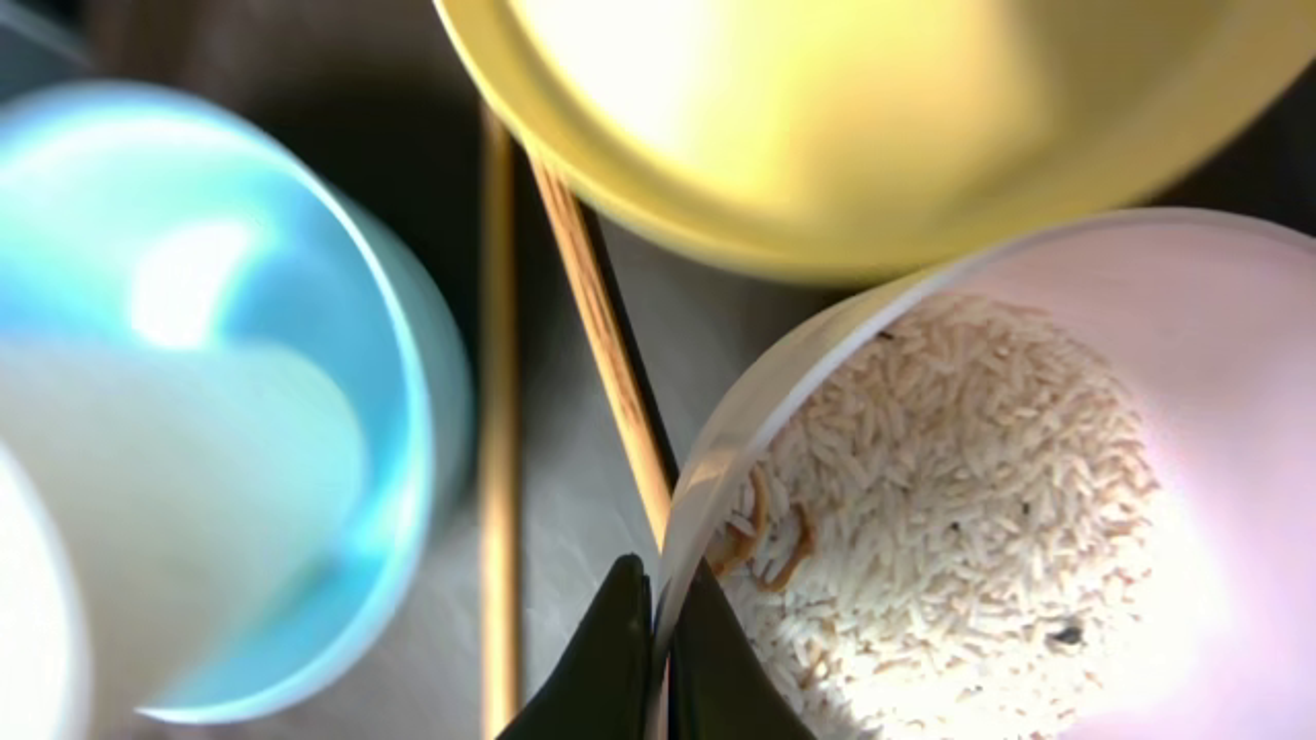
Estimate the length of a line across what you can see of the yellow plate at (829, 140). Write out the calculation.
Physical span: about 13.6 cm
Opposite edges: (523, 140), (1224, 140)
Span in the image = 1224 - 523 = 701 px
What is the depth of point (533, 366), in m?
0.166
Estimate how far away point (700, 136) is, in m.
0.152
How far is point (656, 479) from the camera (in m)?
0.163
